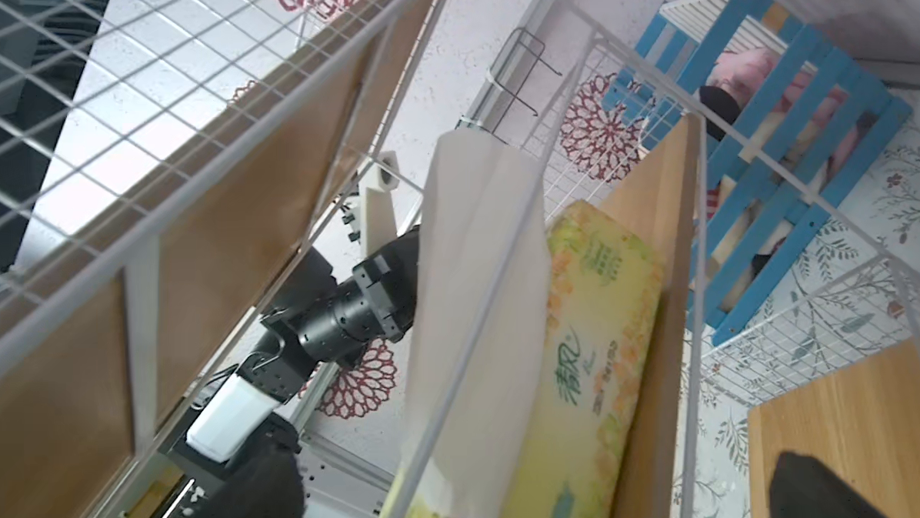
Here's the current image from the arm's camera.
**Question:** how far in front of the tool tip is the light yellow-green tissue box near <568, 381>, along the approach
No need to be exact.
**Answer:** 7 cm

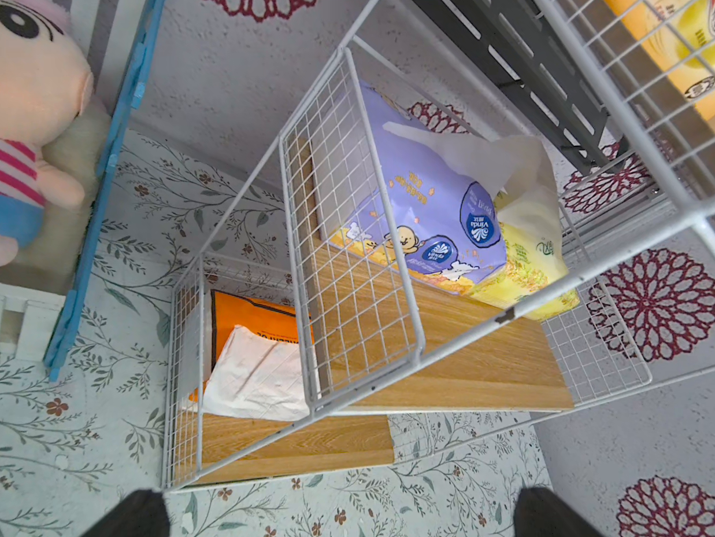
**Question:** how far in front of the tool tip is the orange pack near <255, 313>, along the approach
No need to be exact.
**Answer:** 28 cm

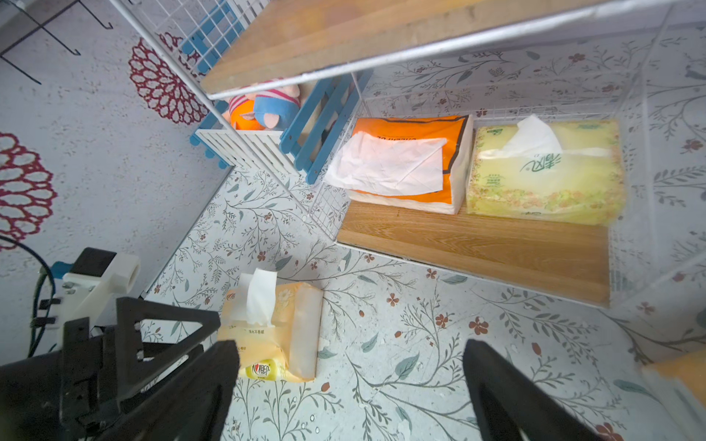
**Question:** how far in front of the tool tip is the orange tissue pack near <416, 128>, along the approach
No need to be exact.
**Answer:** 26 cm

